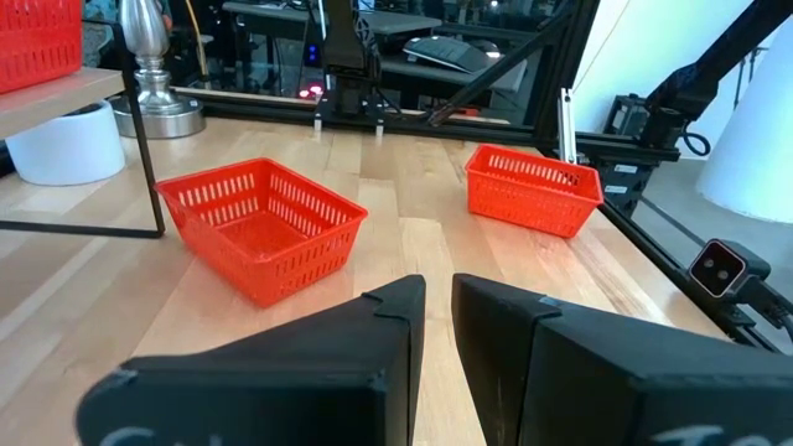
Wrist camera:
- Which way, left or right, should the red basket at [40, 22] be dragged across the image to reach the orange basket at [268, 227]?
= right
- Does the width of the orange basket at [268, 227] exceed 8 cm?
= Yes
- Which direction on screen, down or up, brings the orange basket at [268, 227] to the red basket at [40, 22]?
= up
- Moving the orange basket at [268, 227] so it sits at the red basket at [40, 22]: farther from the camera, or closer to the camera?
= closer
